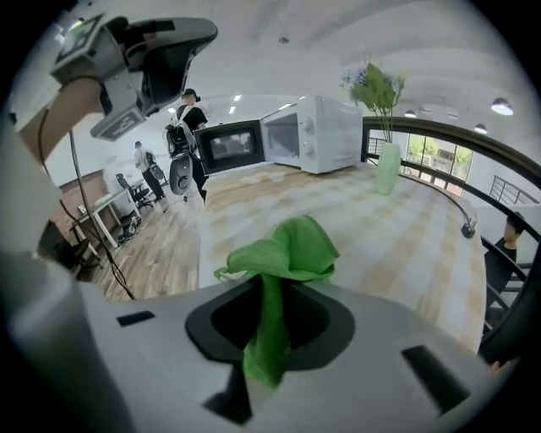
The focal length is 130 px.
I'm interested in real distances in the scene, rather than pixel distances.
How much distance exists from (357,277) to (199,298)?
0.143 metres

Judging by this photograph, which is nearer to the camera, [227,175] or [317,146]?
[317,146]

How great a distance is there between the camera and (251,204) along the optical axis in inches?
11.16

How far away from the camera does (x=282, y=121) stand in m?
0.531

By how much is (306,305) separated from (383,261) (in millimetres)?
121

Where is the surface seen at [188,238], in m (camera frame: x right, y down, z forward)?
(-1.088, 0.341, 1.443)

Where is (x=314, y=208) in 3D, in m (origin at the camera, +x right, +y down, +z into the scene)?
(0.081, -0.006, 0.238)

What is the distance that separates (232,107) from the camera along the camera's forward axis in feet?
12.516

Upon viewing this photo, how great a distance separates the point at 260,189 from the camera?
1.162ft

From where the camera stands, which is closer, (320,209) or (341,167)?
(320,209)

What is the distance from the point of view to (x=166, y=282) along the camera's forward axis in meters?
0.896

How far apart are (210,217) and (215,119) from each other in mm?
5628

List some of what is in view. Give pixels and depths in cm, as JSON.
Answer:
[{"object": "cloth", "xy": [286, 251], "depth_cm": 10.8}]

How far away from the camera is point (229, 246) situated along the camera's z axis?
175 mm

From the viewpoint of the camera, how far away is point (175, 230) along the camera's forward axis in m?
1.613

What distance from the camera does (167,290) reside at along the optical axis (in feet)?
2.700

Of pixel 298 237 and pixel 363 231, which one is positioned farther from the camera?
pixel 363 231

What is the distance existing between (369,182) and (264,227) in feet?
1.172
